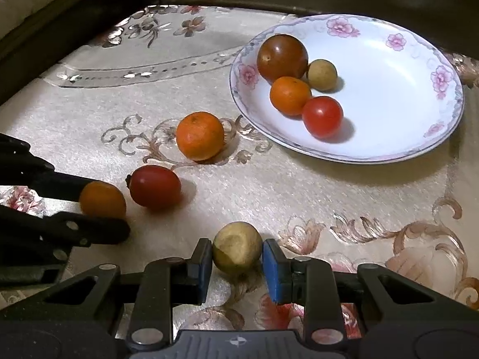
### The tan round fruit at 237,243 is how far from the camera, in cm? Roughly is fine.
Depth: 13 centimetres.

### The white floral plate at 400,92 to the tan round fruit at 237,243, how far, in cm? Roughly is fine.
Just about 19 centimetres.

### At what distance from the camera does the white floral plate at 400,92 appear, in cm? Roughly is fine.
The depth is 22 centimetres.

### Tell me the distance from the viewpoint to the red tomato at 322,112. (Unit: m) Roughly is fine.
Looks like 0.19 metres.

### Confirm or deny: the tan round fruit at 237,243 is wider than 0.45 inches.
Yes

